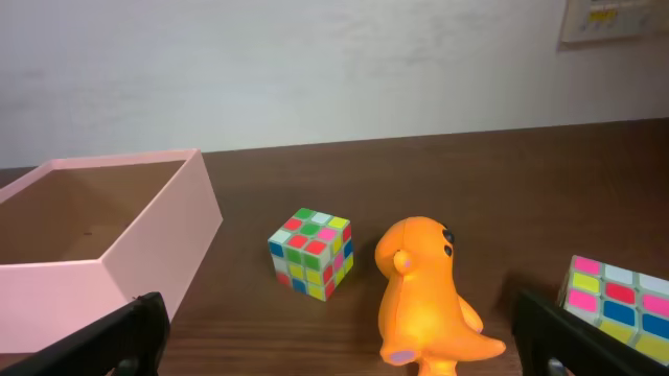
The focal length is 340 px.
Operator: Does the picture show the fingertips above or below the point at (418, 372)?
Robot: Above
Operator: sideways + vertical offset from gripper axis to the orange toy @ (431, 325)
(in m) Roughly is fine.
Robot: Right: 0.06 metres / down: 0.10 metres
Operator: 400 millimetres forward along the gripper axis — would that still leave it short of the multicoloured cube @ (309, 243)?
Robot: No
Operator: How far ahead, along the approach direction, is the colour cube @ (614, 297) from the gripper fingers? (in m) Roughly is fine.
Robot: 0.10 metres
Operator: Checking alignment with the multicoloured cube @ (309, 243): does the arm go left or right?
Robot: Left
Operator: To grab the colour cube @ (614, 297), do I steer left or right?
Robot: Right
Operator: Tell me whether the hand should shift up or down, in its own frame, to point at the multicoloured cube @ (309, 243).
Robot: Down
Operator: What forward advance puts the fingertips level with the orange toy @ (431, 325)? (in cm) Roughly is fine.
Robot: 9 centimetres
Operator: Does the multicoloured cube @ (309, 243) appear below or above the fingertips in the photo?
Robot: Above
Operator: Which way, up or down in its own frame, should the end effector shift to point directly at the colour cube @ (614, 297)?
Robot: Down
